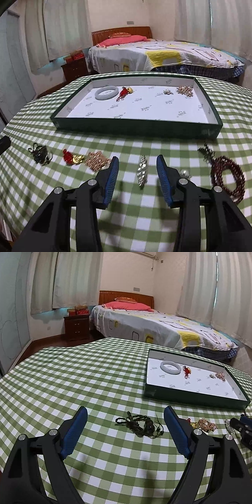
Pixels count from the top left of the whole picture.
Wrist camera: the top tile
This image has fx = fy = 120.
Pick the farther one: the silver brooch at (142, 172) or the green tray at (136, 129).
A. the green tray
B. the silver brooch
A

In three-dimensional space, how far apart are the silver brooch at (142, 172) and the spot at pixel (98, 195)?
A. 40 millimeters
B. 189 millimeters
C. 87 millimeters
C

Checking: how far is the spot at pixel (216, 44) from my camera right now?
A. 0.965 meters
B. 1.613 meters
A

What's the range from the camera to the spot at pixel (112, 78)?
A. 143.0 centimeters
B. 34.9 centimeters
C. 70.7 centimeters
B

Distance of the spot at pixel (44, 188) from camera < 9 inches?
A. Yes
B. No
A

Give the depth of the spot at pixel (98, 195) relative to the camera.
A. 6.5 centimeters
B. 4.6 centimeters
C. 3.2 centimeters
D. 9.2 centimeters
A

